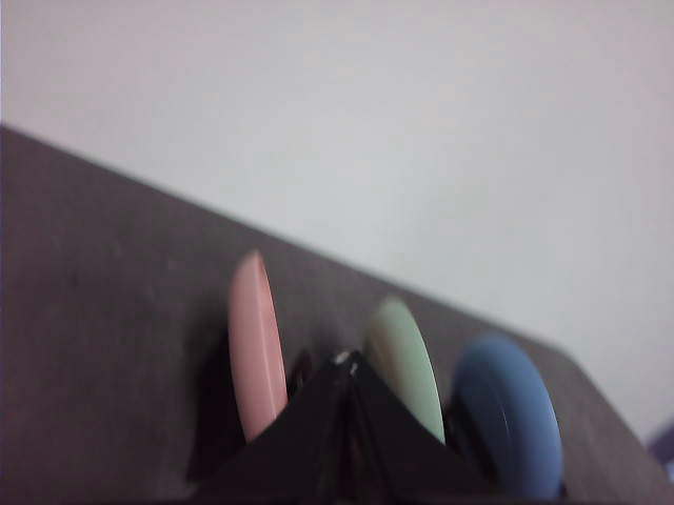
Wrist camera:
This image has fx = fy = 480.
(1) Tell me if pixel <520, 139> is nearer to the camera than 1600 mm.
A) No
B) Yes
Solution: B
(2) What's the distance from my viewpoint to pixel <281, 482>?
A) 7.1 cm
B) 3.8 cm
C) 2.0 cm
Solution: A
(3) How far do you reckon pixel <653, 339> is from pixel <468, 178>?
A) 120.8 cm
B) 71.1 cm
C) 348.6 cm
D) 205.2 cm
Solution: B
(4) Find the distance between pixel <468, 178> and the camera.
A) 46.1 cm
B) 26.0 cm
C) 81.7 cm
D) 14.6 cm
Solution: C
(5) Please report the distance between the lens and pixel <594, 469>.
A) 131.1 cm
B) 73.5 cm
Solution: B
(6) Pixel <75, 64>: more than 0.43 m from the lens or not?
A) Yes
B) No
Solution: A
